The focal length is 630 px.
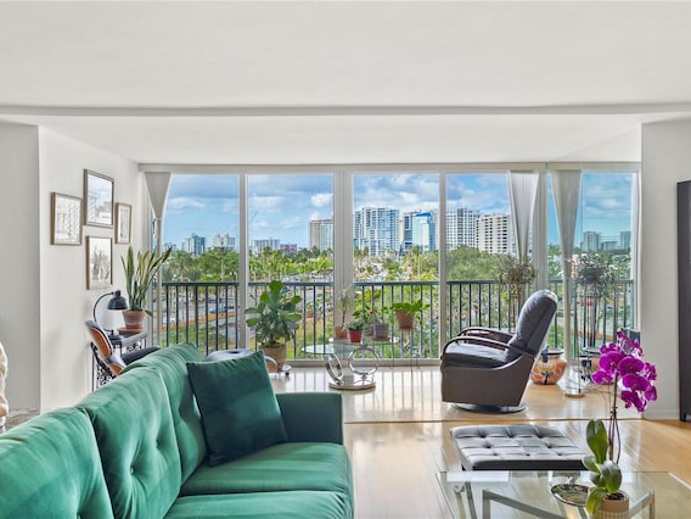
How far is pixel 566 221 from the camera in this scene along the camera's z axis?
603cm

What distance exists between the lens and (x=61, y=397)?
516 cm

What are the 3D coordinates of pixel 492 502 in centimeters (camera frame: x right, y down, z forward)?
(60, 99, 256)

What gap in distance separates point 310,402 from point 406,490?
2.84ft

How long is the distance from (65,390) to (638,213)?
492cm

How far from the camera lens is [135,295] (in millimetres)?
6359

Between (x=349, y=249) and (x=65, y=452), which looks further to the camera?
(x=349, y=249)

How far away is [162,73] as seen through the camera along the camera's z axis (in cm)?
366

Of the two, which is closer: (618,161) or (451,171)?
(618,161)

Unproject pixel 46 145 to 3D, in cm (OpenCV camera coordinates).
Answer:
(-237, -90, 496)

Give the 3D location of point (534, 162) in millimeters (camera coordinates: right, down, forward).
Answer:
(2185, -1117, 7243)

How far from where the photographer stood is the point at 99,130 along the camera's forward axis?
5.04m

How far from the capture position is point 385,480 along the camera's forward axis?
12.0 ft

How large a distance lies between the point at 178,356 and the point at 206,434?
375 mm

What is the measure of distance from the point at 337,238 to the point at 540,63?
4081 mm

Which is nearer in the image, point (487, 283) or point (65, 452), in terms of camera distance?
point (65, 452)

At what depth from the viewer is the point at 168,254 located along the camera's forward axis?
6.70 m

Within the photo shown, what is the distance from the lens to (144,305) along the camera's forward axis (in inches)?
261

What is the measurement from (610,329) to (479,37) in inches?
126

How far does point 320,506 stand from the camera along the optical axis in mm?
2244

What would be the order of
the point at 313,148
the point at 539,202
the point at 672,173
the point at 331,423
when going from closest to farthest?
the point at 331,423 → the point at 672,173 → the point at 313,148 → the point at 539,202

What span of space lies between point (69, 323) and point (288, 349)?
9.16 feet

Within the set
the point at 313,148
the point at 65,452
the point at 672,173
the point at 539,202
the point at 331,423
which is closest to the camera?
the point at 65,452
